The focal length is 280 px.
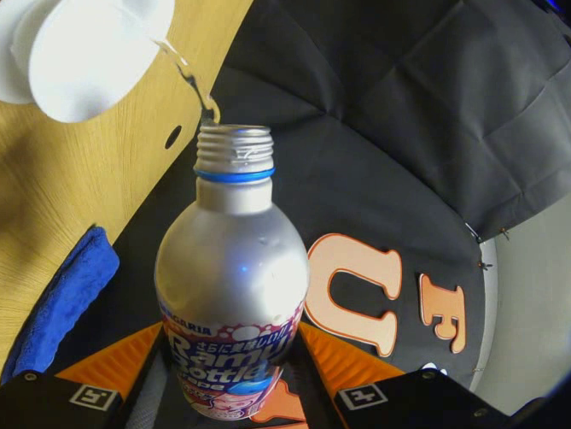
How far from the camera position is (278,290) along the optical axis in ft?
0.295

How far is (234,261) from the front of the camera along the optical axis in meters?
0.083

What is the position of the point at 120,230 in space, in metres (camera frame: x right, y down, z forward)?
(-0.322, 0.039, 0.469)

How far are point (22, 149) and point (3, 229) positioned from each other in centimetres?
8.1

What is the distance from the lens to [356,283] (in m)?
0.629

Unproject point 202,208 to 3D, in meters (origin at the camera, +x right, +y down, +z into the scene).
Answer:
(-0.028, -0.002, 0.090)

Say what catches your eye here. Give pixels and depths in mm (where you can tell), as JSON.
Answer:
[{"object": "teacup", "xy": [101, 45]}, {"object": "bottle", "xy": [231, 284], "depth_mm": 82}]

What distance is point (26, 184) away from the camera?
14.7 centimetres

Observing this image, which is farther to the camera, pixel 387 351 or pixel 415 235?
pixel 415 235

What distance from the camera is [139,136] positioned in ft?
1.082

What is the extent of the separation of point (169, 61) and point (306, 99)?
1.599ft

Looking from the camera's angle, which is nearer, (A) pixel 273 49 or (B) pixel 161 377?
(B) pixel 161 377

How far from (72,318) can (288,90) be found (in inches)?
30.39

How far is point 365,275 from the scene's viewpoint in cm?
65.2

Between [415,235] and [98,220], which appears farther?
[415,235]

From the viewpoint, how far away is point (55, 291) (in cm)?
24.0

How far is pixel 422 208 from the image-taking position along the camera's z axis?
84.5cm

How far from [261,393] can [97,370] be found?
0.087 metres
